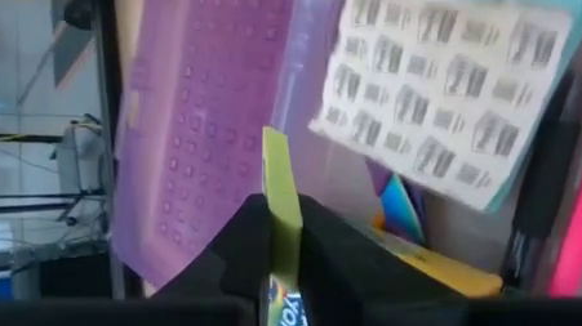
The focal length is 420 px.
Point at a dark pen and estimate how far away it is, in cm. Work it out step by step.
Position in the image: (560, 124)
Opposite edges: (514, 286), (575, 74)
Apparent size = √((575 − 514)² + (286 − 74)²) = 221 px
True size ≈ 7.3 cm
Depth = focal length × true size / apparent size = 420 × 7.3 / 221 = 13.9 cm
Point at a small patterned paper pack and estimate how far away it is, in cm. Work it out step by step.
Position in the image: (443, 67)
Opposite edges: (330, 57), (540, 116)
Apparent size = √((540 − 330)² + (116 − 57)²) = 218 px
True size ≈ 7.6 cm
Depth = focal length × true size / apparent size = 420 × 7.6 / 218 = 14.6 cm
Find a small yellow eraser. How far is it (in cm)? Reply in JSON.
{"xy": [280, 184], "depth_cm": 10.3}
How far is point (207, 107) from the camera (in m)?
0.278
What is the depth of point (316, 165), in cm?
20.6
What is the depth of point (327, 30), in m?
0.182
